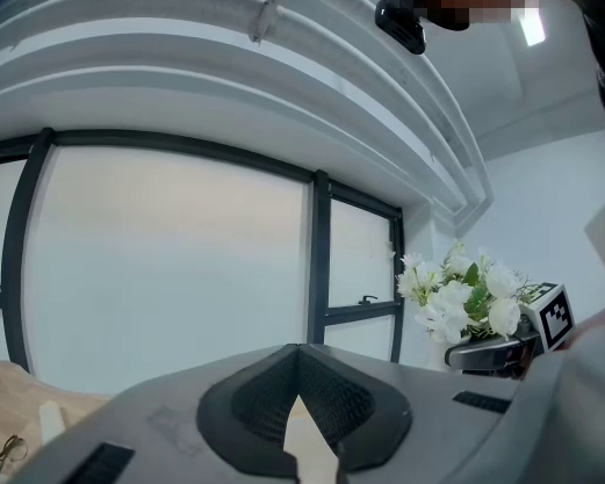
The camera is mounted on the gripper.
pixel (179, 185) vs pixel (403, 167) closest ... pixel (179, 185)
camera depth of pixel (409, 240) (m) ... 1.441
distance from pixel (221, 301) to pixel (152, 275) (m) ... 0.329
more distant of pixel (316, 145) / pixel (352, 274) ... pixel (352, 274)
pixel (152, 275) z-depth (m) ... 0.598
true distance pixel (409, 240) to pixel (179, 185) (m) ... 1.708
